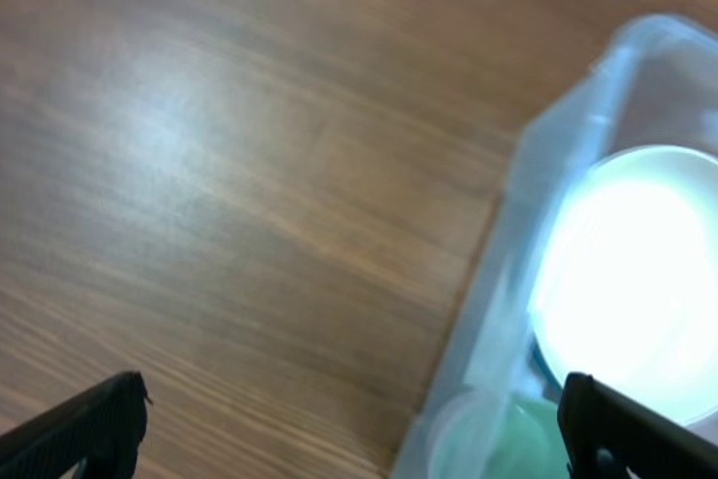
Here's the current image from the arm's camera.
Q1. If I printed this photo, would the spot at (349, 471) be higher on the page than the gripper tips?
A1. No.

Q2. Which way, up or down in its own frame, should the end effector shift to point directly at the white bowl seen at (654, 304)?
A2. Down.

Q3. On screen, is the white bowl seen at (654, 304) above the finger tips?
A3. Yes.

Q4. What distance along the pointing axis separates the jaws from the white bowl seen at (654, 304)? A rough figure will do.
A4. Approx. 9 inches.

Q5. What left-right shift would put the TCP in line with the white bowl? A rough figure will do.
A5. Right 10 inches.

